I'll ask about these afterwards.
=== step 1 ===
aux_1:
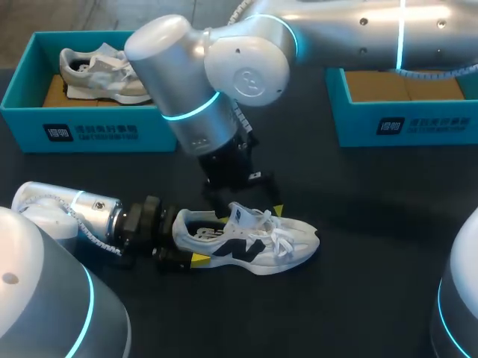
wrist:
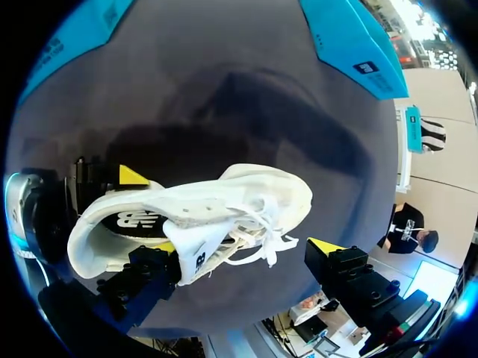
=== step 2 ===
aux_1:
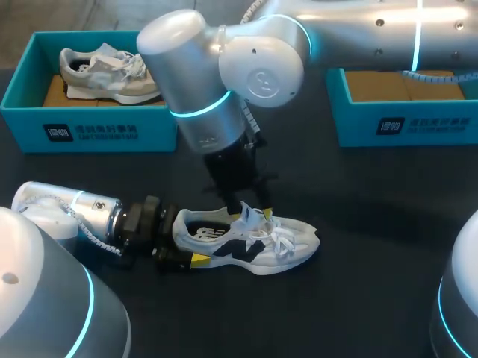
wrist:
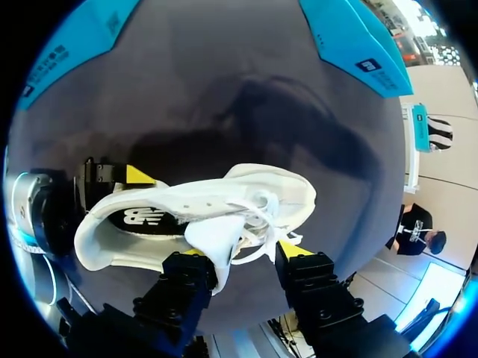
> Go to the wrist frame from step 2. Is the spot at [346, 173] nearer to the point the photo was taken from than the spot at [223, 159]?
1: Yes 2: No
2
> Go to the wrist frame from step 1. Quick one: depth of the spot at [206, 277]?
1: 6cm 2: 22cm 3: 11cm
2
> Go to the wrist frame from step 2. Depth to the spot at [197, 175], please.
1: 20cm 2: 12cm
1
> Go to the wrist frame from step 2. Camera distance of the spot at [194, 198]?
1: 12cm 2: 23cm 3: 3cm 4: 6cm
1
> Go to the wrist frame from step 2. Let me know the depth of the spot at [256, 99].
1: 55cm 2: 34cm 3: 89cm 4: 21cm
4
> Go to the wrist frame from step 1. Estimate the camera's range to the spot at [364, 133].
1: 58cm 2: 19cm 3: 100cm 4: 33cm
4
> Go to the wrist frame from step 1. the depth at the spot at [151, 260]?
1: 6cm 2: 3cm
1
